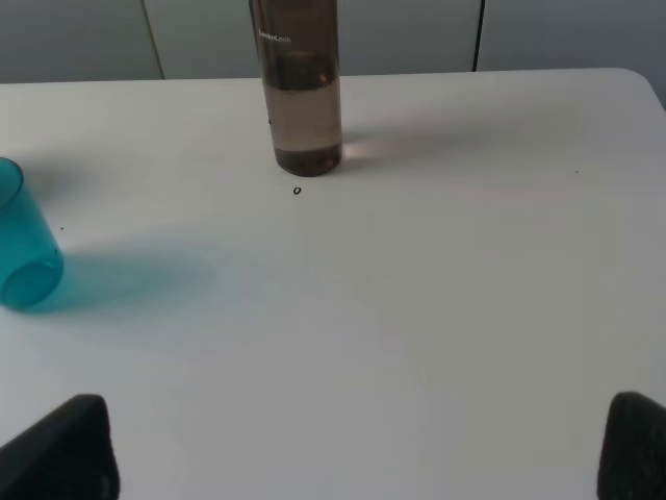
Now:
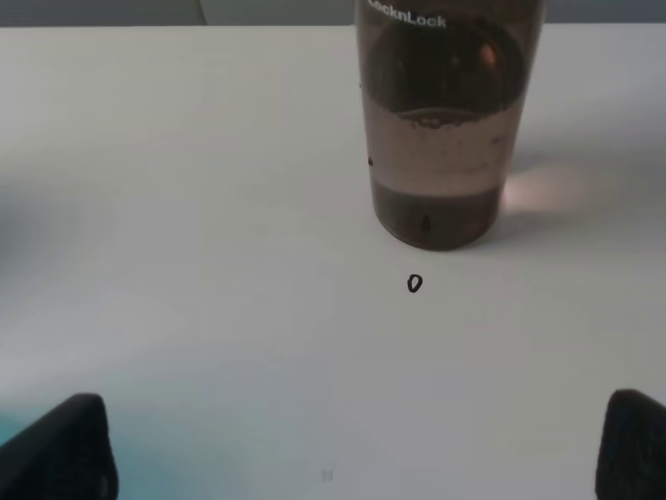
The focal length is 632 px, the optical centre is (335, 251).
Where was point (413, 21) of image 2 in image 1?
[277, 39]
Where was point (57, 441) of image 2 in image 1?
on the gripper
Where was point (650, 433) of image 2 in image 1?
on the gripper
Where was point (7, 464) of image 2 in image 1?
on the gripper
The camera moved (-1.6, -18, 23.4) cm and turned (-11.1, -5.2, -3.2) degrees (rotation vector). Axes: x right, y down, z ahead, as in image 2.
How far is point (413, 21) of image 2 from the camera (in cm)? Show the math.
Same point in image 1: (277, 39)
Lens distortion: small
With the camera's turn undone = (277, 39) rotated by (11.1, 5.2, 3.2) degrees = (349, -109)
Shift in y = -109 - 21 = -130 px
Pixels from centre = -109 - 251 = -360 px
Depth = (focal length × move down - pixels from centre × move ahead) / shift = (632 × (-18) - (-360) × 23.4) / (-130) = (-11376 - (-8424)) / (-130) = -2952 / (-130) = 22.7 cm
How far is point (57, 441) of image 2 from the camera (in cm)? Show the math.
Same point in image 1: it moves with the camera, so can't triangulate
Estimated depth ≈ 10.4 cm
